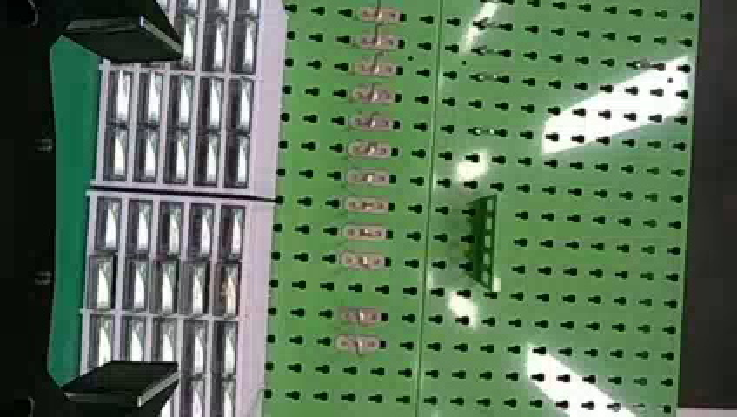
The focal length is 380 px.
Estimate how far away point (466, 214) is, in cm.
68.5
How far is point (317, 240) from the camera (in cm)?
67.2
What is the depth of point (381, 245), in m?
0.676
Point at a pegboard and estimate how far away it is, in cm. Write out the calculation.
Pixel: (525, 291)
Edge pixels: (278, 208), (685, 208)
Apparent size = 685 - 278 = 407 px
Physical size ≈ 75.5 cm
Distance = focal length × physical size / apparent size = 380 × 75.5 / 407 = 70.5 cm
